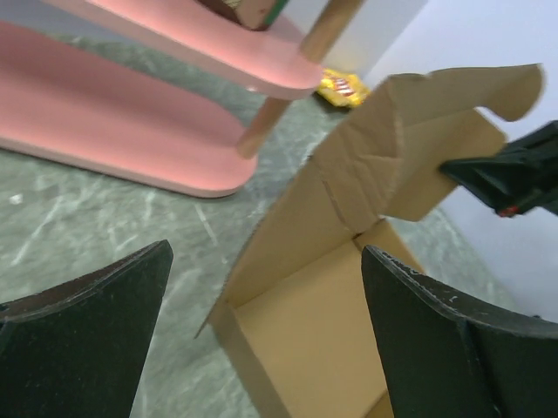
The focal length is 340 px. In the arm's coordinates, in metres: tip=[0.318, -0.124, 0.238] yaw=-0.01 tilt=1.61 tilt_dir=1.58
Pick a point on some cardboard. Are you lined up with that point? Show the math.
Cardboard: pixel (289, 320)
Where the gripper would land, going straight down: (147, 380)
Error right in the picture ≈ 0.141 m
Error up in the picture ≈ 0.085 m
Picture right, in the arm's axes = (cos(yaw), sin(yaw)) = (cos(-0.01), sin(-0.01)) = (1.000, -0.010)
Picture up, in the arm's axes = (-sin(yaw), cos(yaw)) = (0.010, 1.000)
Move = error right * picture right + error up * picture up = 0.141 * (1.000, -0.010) + 0.085 * (0.010, 1.000) = (0.142, 0.084) m
Target = tip + move = (0.318, -0.124) + (0.142, 0.084) = (0.460, -0.040) m
Distance to move = sqrt(0.142^2 + 0.084^2) = 0.165 m
Lined up (within 0.02 m)? 0.165 >= 0.02, so no
